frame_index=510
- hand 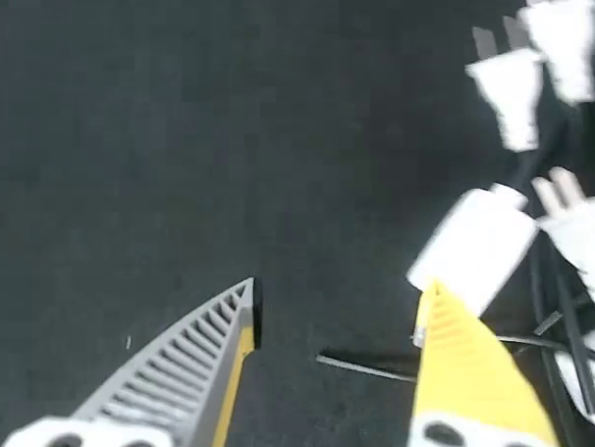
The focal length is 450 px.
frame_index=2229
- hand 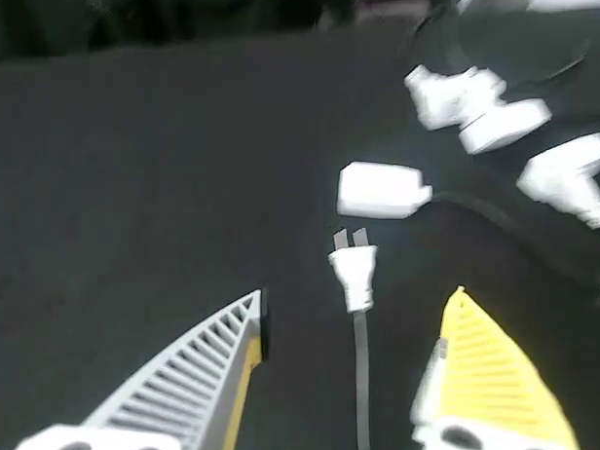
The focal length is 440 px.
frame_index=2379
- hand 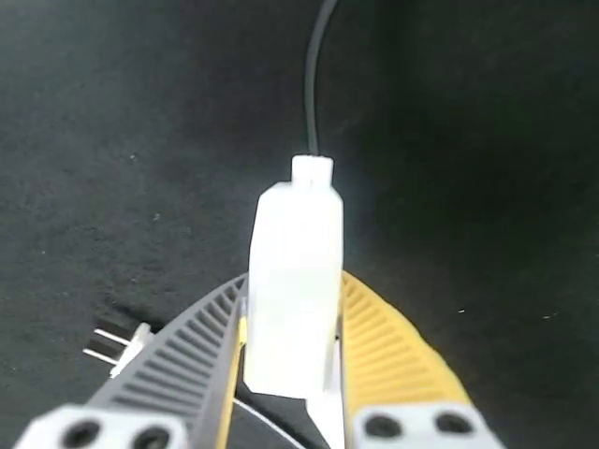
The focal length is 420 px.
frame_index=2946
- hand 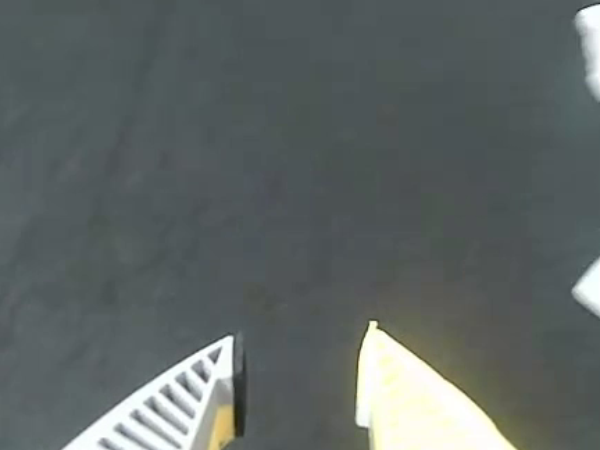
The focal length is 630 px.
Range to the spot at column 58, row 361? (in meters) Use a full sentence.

From the viewpoint of this photo, the spot at column 58, row 361 is 0.221 meters away.

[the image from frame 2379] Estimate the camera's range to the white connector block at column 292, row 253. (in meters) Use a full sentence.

Along the camera's viewing axis, the white connector block at column 292, row 253 is 0.096 meters out.

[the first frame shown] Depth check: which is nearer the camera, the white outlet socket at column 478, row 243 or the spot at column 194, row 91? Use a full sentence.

Between the white outlet socket at column 478, row 243 and the spot at column 194, row 91, the lens is nearest to the white outlet socket at column 478, row 243.

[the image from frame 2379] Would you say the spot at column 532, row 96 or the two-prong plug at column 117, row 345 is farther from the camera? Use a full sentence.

Of the spot at column 532, row 96 and the two-prong plug at column 117, row 345, the more remote from the camera is the two-prong plug at column 117, row 345.

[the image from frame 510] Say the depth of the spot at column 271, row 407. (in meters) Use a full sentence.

Along the camera's viewing axis, the spot at column 271, row 407 is 0.219 meters out.

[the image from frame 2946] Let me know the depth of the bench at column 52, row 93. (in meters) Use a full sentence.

In camera coordinates, the bench at column 52, row 93 has a depth of 0.294 meters.

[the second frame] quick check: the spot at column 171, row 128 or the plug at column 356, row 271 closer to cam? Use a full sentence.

The spot at column 171, row 128 and the plug at column 356, row 271 differ in depth, and the closer of them is the plug at column 356, row 271.

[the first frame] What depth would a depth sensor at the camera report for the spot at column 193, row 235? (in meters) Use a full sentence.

The range from the camera to the spot at column 193, row 235 is 0.222 meters.

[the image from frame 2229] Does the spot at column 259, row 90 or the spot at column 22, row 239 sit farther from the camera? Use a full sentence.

Of the spot at column 259, row 90 and the spot at column 22, row 239, the camera is farther from the spot at column 259, row 90.

